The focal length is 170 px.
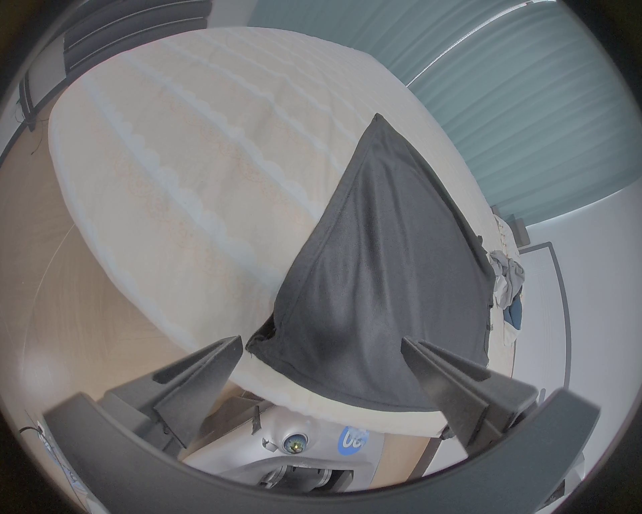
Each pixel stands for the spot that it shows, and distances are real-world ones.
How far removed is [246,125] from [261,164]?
0.177 feet

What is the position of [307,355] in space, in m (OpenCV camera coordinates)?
(-0.010, 0.076, 0.124)

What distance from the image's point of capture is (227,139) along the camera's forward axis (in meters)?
0.132

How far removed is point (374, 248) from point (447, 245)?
0.706 feet

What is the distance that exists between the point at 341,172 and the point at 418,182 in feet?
0.611

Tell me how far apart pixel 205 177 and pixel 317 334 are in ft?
0.509

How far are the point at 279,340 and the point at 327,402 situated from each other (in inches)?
3.11

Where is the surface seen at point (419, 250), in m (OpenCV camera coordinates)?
(0.143, -0.009, 0.230)

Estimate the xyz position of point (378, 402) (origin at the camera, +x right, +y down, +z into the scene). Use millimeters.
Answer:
(61, 152, 144)

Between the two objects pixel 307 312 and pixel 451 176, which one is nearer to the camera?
pixel 307 312

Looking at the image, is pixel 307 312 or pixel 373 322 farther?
pixel 373 322

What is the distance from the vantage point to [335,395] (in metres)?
0.126

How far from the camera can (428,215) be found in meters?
0.271

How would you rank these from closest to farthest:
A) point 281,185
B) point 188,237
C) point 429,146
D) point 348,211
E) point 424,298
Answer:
point 188,237, point 281,185, point 348,211, point 424,298, point 429,146

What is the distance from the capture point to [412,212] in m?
0.243

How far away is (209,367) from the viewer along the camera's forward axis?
0.059m

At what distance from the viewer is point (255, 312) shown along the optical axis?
4.62 inches

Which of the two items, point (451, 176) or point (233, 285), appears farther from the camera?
point (451, 176)

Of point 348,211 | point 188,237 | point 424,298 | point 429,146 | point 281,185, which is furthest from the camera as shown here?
point 429,146

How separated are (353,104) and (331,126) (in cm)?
13.3

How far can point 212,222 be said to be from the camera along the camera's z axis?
115 millimetres

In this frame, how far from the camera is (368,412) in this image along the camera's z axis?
14.1 cm

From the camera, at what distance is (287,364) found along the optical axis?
4.55 inches
